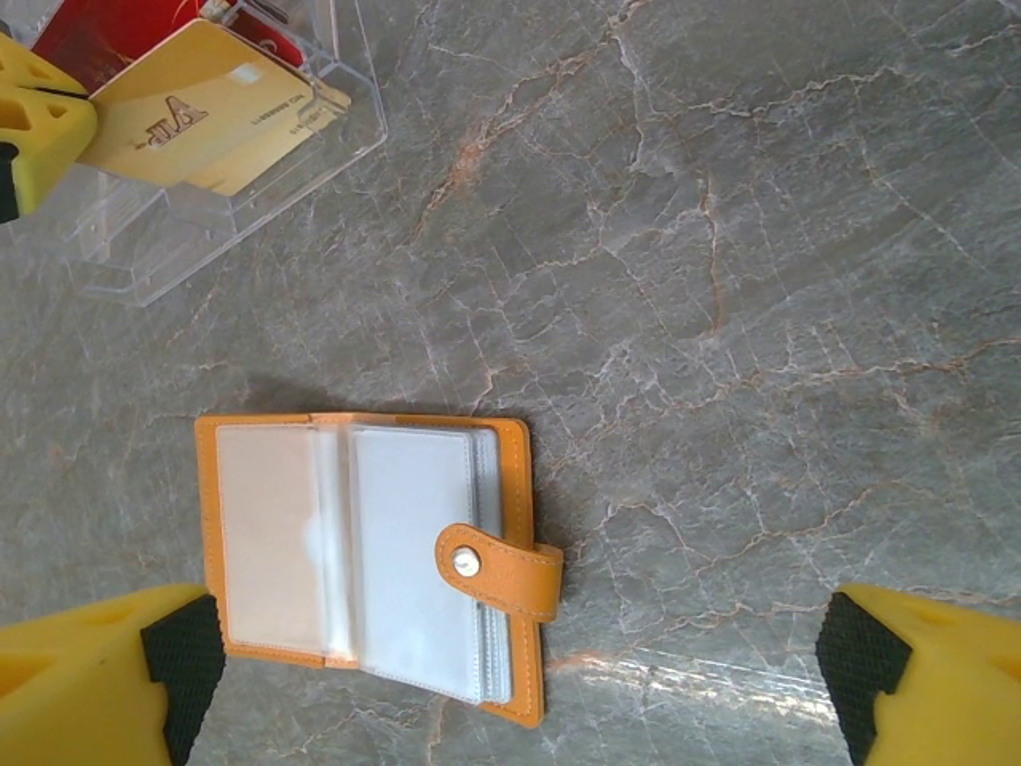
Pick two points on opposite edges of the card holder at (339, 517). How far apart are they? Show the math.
Actual span: about 9.8 cm
Opposite edges: (372, 673), (381, 416)
Apparent span = sqrt((381 - 372)^2 + (673 - 416)^2) = 257 px
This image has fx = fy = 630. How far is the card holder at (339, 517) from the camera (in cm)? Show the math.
Distance from the camera = focal length * actual span / apparent span = 630 * 9.8 / 257 = 24.0 cm
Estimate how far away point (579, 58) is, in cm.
18.5
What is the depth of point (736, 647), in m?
0.172
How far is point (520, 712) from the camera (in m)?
0.208
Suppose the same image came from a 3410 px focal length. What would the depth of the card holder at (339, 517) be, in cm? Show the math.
Distance from the camera = focal length * actual span / apparent span = 3410 * 9.8 / 257 = 130.0 cm
